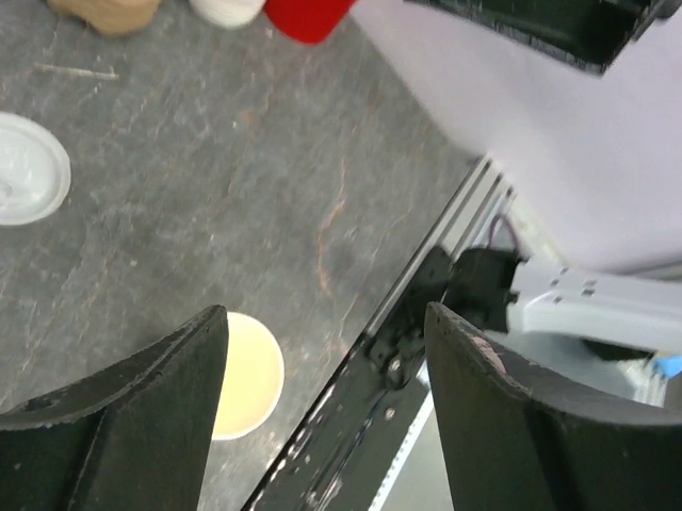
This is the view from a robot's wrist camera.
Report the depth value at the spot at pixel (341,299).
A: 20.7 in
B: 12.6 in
A: 20.7 in
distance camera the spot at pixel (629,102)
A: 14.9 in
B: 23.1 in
B: 23.1 in
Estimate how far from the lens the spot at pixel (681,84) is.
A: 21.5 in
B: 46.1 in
A: 21.5 in
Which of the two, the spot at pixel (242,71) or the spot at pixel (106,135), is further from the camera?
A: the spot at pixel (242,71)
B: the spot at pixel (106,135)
A: the spot at pixel (242,71)
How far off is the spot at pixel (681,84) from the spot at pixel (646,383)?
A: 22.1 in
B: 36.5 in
A: 22.1 in
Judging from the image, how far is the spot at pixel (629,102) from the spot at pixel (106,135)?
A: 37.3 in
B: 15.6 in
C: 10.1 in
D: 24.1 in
D: 24.1 in
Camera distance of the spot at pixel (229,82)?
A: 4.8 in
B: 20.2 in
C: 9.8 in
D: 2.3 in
B: 20.2 in
